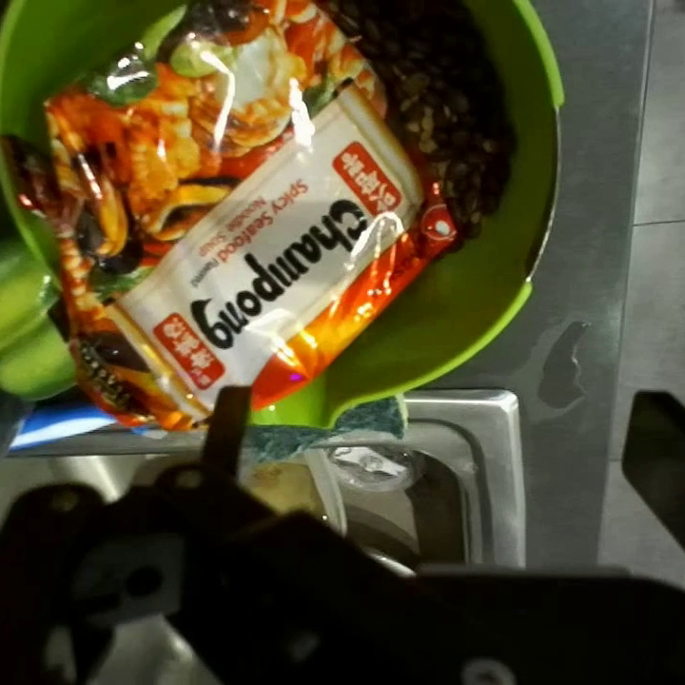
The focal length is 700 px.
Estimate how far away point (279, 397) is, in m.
0.265
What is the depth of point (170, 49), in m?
0.233
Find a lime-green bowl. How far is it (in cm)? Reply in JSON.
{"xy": [62, 34], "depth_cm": 23.3}
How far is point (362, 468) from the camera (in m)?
0.593
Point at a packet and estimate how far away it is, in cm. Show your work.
Pixel: (244, 207)
Endpoints: (124, 51), (312, 377)
Apparent span = √((312 − 124)² + (377 − 51)²) = 376 px
True span ≈ 13.2 cm
Depth = focal length × true span / apparent span = 700 × 13.2 / 376 = 24.6 cm
